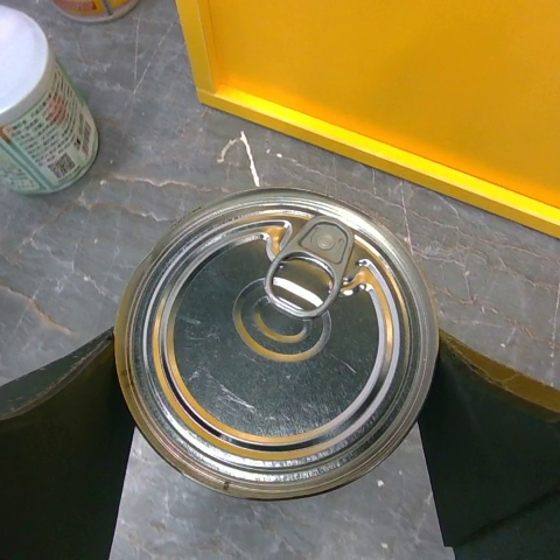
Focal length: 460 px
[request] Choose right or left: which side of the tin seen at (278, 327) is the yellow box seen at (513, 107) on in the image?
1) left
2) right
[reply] 2
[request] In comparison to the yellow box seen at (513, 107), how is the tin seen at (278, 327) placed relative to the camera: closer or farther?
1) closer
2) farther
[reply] 1
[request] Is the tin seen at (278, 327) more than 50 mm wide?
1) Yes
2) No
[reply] 1
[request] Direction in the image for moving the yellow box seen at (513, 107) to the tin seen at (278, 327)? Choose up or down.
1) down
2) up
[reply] 1
